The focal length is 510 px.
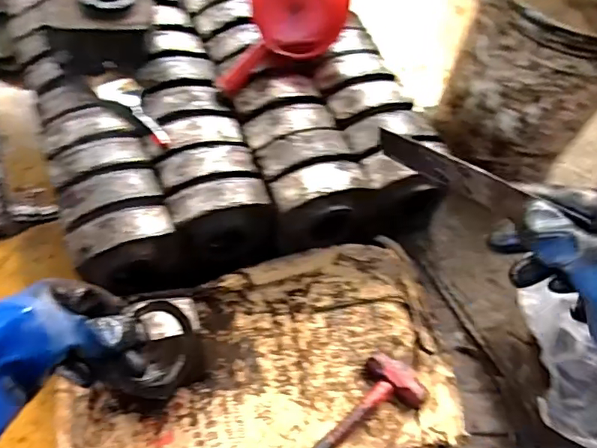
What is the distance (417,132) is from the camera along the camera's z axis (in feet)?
2.975

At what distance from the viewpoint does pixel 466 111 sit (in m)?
0.968

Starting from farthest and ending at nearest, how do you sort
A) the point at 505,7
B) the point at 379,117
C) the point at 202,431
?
the point at 379,117, the point at 505,7, the point at 202,431

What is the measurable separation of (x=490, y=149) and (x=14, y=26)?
87.2cm

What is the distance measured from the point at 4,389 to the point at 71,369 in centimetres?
9.0

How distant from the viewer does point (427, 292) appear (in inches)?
35.83

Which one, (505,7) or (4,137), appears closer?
(505,7)

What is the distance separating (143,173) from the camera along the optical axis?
815 mm

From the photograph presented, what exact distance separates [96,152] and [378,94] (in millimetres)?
485

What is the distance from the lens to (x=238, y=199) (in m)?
0.789

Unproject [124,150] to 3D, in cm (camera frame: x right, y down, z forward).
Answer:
(-27.9, -11.3, 82.8)

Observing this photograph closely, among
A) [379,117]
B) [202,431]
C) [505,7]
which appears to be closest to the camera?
[202,431]

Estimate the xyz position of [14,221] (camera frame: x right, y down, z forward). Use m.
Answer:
(-0.513, -0.001, 0.911)

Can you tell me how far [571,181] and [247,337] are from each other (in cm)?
74.2

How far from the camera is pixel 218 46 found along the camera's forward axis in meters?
0.987

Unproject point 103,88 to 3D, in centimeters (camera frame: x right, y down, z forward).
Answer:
(-31.6, -21.3, 85.3)

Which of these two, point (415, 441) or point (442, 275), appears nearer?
point (415, 441)

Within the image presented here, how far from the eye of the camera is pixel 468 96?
947 mm

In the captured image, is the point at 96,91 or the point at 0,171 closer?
the point at 96,91

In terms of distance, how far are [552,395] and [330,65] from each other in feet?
2.154

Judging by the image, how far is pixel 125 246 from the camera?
0.745 metres

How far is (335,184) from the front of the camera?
2.712 feet

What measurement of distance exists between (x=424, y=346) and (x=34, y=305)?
2.135 ft
